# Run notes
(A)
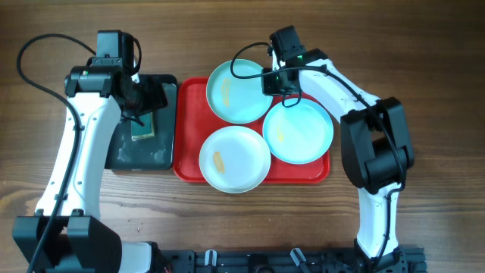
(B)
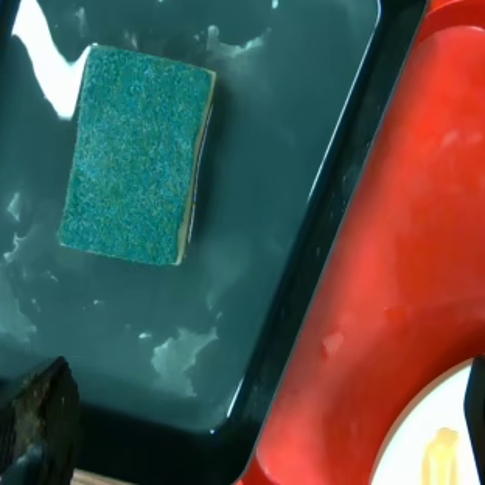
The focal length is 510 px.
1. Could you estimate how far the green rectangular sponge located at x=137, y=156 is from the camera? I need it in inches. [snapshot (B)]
8.6 inches
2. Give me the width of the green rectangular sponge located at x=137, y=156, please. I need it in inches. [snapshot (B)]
2.1 inches
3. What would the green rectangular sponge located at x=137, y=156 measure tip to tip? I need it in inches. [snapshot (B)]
3.5 inches
